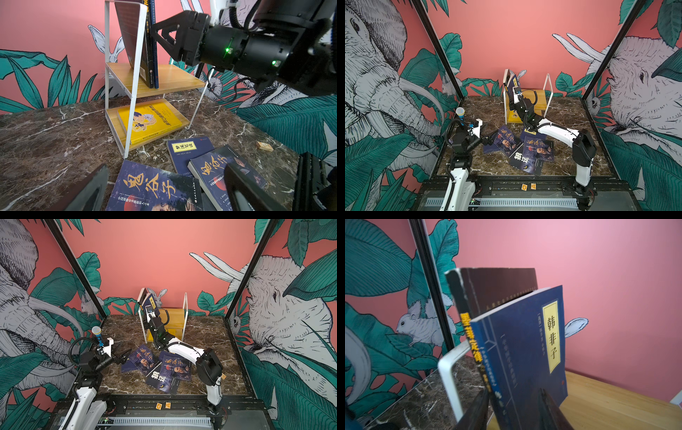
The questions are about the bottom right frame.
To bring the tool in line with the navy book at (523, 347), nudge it right.
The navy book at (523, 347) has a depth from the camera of 116 millimeters.
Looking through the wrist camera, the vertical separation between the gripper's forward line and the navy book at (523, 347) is 20 millimeters up.
